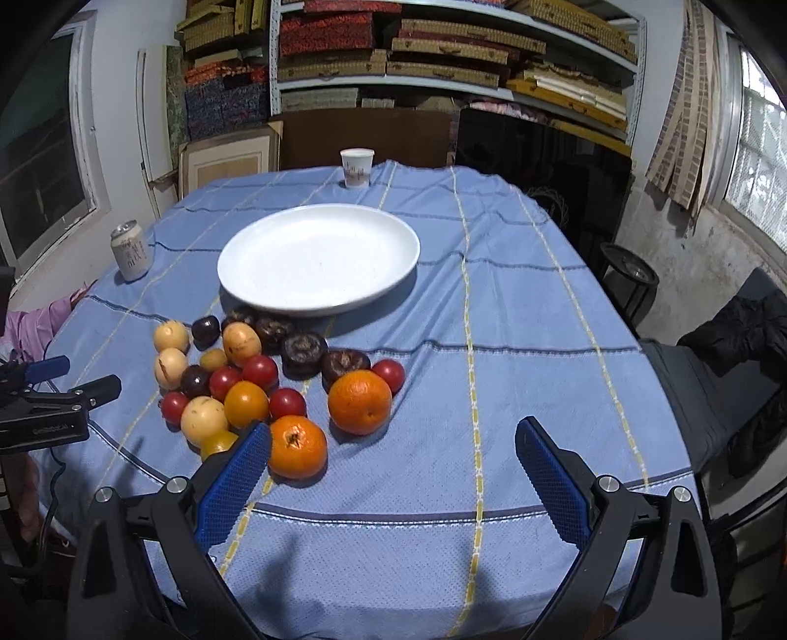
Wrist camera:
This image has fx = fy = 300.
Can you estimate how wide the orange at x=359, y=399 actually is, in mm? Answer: 46 mm
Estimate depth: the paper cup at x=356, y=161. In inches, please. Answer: 22.1 in
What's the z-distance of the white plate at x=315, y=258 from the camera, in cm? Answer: 38.6 cm
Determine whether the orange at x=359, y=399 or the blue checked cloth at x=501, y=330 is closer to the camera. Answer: the orange
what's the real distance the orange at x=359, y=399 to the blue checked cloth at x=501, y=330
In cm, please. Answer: 18.4 cm
